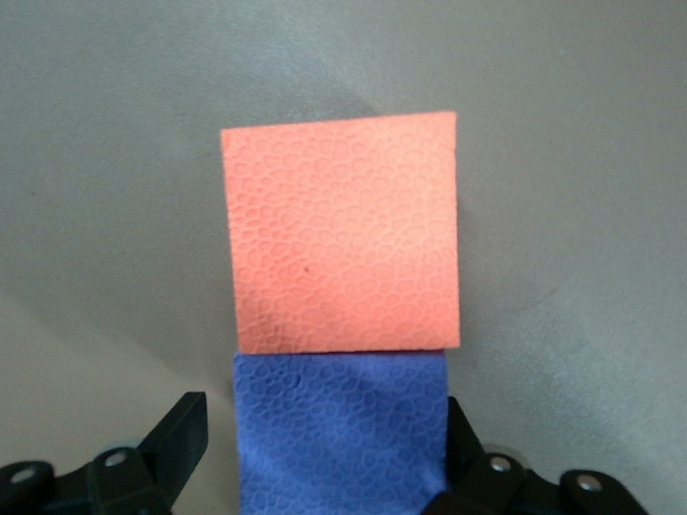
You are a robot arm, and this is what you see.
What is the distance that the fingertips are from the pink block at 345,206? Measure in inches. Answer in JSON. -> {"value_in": 3.8}
